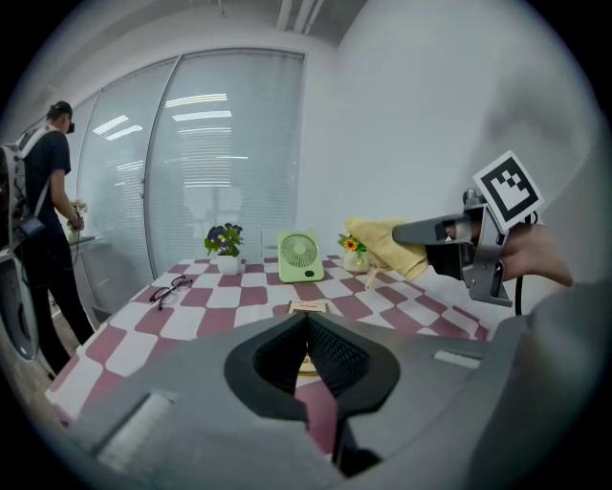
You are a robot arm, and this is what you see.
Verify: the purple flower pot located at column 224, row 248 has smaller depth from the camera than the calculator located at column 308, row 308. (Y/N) N
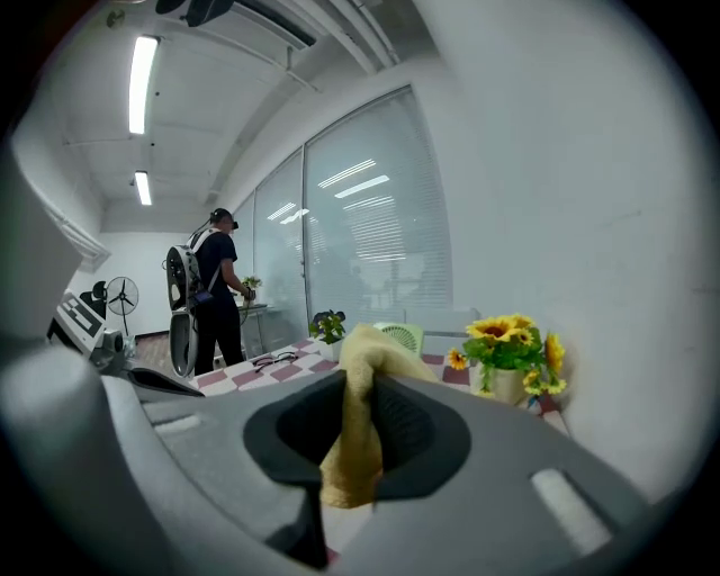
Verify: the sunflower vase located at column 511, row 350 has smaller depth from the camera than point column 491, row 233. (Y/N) Y
